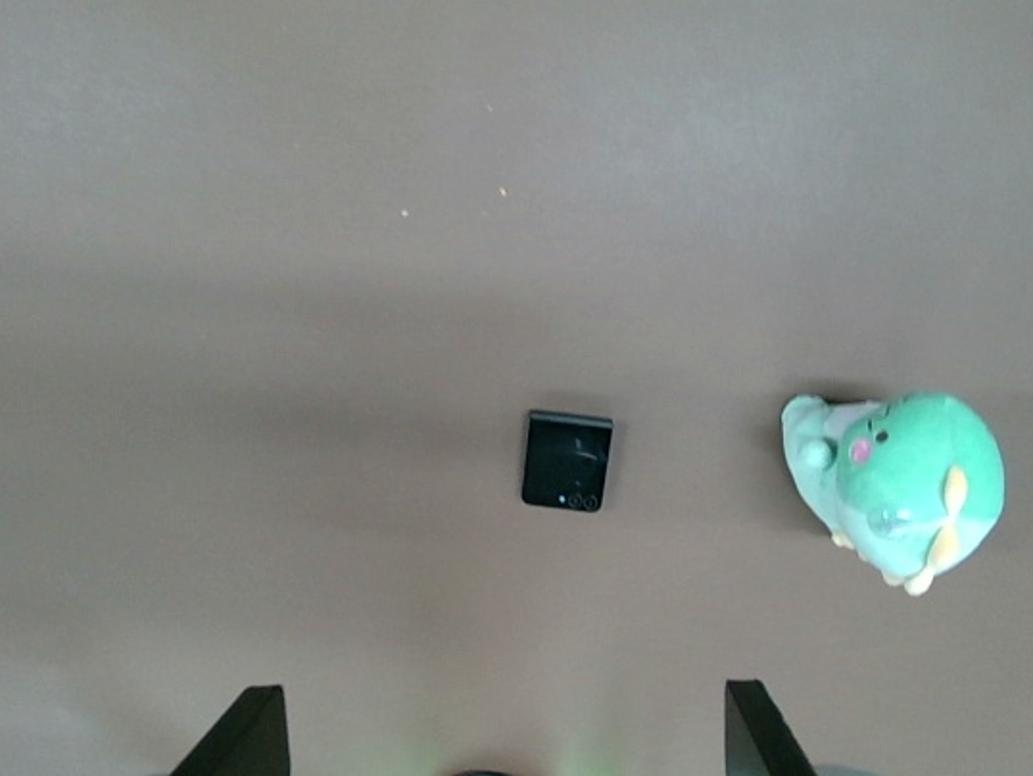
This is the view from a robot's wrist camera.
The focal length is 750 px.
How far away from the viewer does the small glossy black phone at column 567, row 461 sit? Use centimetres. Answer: 63.6cm.
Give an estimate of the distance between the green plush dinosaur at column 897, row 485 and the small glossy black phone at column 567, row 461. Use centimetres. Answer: 26.7cm.
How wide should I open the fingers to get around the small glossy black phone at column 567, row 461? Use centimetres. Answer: 7.0cm.
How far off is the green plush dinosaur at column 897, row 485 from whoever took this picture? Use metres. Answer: 0.464m.
